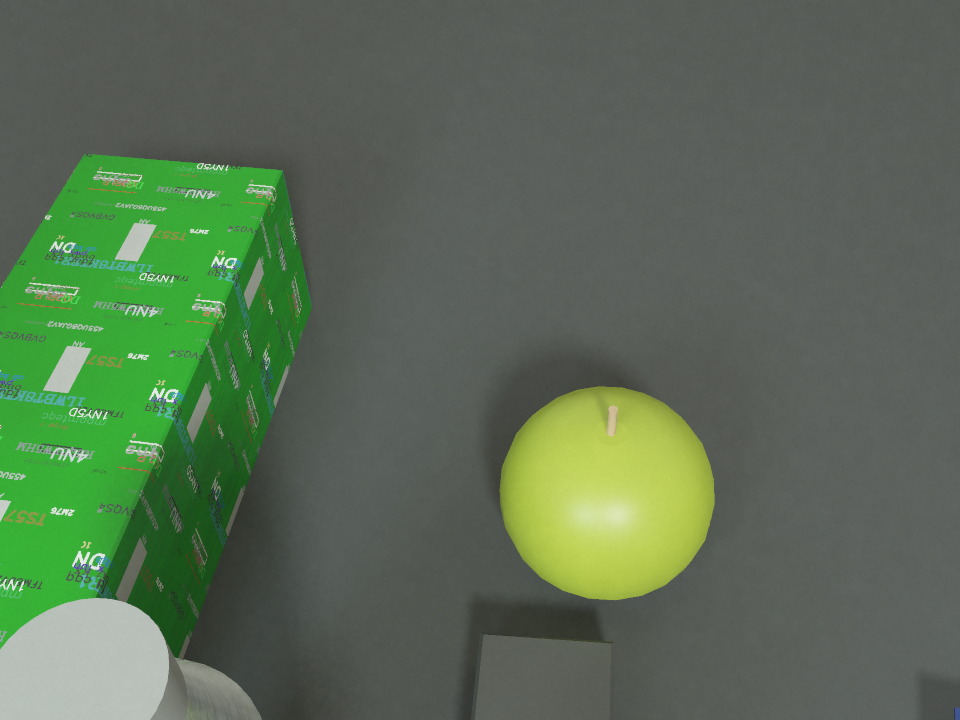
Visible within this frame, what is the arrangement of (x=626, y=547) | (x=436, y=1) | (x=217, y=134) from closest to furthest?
(x=626, y=547) < (x=217, y=134) < (x=436, y=1)

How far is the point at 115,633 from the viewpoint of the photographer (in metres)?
0.18

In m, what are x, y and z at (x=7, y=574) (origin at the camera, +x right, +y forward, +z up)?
(-0.114, 0.270, -0.052)

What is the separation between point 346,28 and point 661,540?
1.112 ft

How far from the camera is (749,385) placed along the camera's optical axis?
386mm

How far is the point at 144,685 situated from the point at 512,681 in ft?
0.46

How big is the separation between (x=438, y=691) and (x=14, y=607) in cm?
11.7

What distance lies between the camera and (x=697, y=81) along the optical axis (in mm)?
503

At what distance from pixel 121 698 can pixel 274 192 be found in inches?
8.43

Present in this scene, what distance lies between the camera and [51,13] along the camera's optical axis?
0.56 meters

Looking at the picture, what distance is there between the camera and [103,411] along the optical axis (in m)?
0.30

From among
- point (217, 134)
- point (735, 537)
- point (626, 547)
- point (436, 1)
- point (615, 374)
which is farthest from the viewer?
point (436, 1)

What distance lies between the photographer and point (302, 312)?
0.41 metres

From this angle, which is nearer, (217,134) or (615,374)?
(615,374)

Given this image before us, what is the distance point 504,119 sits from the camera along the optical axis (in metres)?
0.49

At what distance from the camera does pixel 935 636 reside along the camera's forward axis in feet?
1.06

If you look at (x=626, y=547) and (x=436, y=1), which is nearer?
(x=626, y=547)

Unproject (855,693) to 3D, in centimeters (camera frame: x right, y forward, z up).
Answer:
(10.5, 31.2, -9.3)

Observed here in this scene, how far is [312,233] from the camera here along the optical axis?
17.53 inches

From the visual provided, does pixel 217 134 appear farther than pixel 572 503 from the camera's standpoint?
Yes

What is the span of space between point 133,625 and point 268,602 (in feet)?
0.51

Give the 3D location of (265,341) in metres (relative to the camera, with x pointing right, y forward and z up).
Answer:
(-0.071, 0.369, 0.006)

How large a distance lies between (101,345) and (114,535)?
6.6 cm
